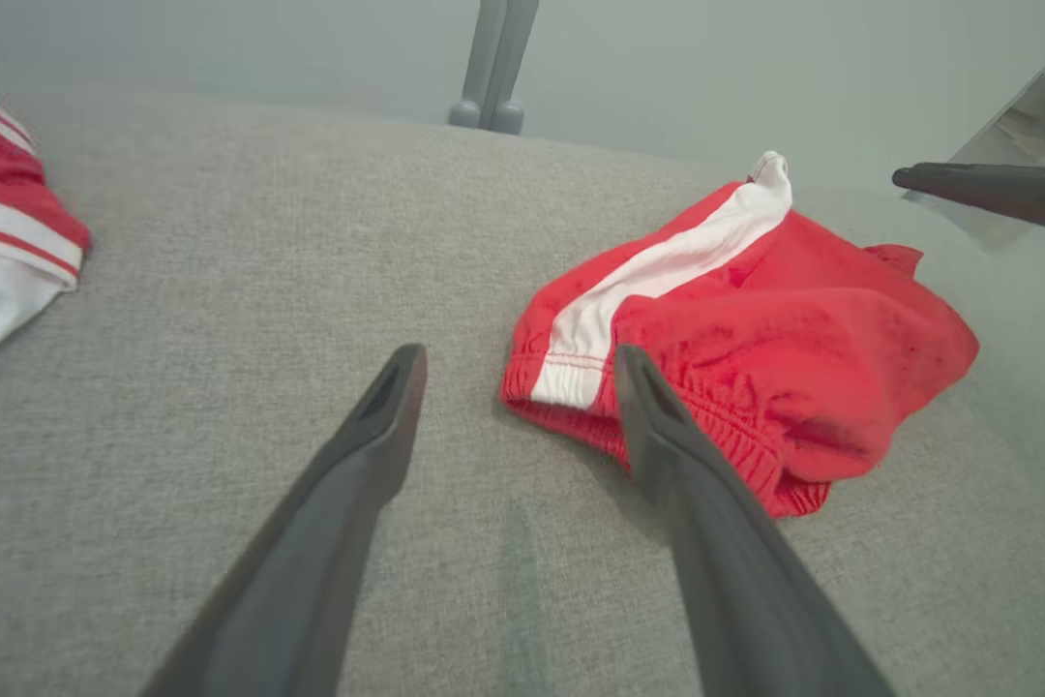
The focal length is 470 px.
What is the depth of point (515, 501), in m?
0.162
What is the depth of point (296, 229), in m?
0.210
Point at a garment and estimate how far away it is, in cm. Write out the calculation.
Position in the image: (796, 335)
Edge pixels: (602, 252), (886, 449)
Size in pixels = sqrt((886 - 602)^2 + (449 - 252)^2) = 346 px
Physical size ≈ 13.2 cm
Distance from the camera = focal length * physical size / size in pixels = 470 * 13.2 / 346 = 17.9 cm
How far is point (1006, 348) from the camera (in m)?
0.343
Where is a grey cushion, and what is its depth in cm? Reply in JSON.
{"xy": [314, 240], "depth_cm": 20.9}
